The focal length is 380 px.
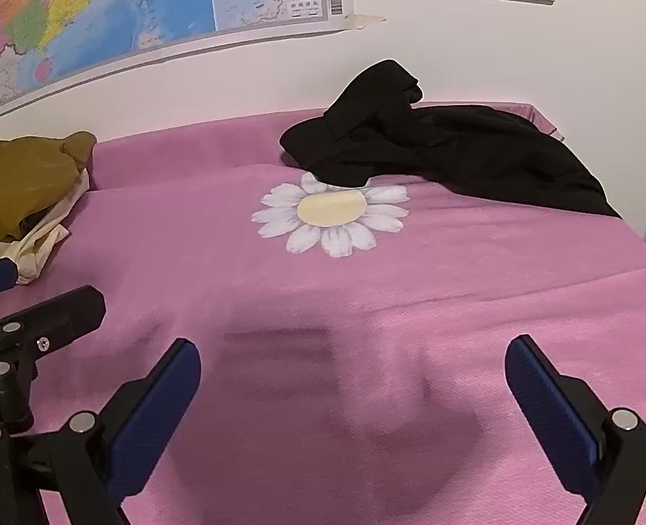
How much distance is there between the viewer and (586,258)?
227 millimetres

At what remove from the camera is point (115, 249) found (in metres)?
0.30

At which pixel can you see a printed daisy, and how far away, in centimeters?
(334,217), 29.5 centimeters

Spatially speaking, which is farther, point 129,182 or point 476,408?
point 129,182

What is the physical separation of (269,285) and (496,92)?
1.296 ft

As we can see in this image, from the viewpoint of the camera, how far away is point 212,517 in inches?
5.61

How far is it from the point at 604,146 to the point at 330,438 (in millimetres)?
594

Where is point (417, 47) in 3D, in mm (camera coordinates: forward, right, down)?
(404, 114, -263)

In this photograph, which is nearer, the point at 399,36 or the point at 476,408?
the point at 476,408

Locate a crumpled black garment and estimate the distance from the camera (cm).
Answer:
[436, 143], 31.6 cm

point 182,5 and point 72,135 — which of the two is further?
point 72,135

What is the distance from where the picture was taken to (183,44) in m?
0.39

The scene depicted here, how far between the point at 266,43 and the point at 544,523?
49.3 centimetres

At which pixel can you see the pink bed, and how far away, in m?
[473,282], 0.230 m

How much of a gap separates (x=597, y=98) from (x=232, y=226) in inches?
20.88

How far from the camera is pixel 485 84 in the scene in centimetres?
42.4

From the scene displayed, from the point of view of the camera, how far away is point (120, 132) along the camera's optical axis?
45.7 cm

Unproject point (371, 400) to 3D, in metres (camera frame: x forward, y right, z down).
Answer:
(0.182, 0.024, 0.070)

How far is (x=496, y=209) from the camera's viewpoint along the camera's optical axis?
0.28m

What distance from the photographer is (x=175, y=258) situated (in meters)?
0.28
